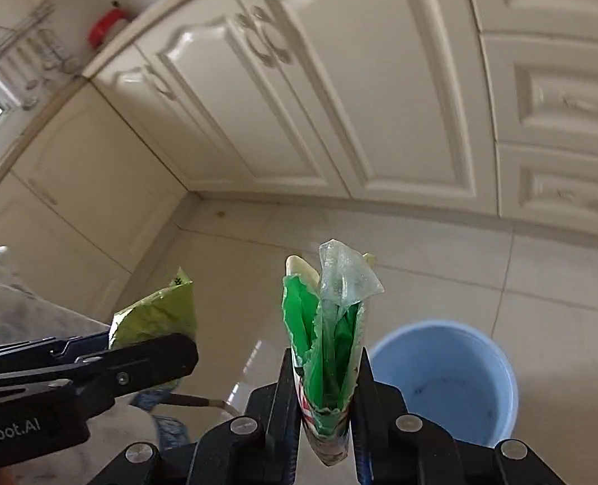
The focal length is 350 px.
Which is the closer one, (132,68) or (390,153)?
(390,153)

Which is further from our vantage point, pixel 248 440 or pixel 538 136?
pixel 538 136

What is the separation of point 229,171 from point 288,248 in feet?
1.156

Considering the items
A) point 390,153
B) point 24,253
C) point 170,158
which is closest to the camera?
point 390,153

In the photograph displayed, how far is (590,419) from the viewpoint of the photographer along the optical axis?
43.2 cm

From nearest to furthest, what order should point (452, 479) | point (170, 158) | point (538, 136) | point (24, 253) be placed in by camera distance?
point (452, 479) < point (538, 136) < point (24, 253) < point (170, 158)

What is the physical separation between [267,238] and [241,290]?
0.651 feet

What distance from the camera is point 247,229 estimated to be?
120.9cm

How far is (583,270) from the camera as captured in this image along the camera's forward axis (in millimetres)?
609

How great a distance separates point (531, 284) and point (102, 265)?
1.391 meters

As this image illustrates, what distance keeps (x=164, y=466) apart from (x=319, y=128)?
79.7 cm

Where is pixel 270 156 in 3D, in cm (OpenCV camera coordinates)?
(-8.4, -25.0, 98.3)

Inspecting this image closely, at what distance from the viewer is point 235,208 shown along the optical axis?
131.4 centimetres

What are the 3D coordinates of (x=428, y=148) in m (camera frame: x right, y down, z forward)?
(0.270, -0.202, 0.678)

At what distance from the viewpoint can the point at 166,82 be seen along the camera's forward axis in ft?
2.828

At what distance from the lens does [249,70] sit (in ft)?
2.330

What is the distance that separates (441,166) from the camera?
0.700 meters

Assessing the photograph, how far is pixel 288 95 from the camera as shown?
2.401 feet

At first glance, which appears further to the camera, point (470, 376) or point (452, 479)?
point (470, 376)

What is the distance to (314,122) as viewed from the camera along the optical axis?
776mm

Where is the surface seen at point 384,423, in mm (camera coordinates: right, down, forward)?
(21, 44, 75)

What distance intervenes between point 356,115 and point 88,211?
0.991 m

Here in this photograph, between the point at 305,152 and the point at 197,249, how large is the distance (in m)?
0.614
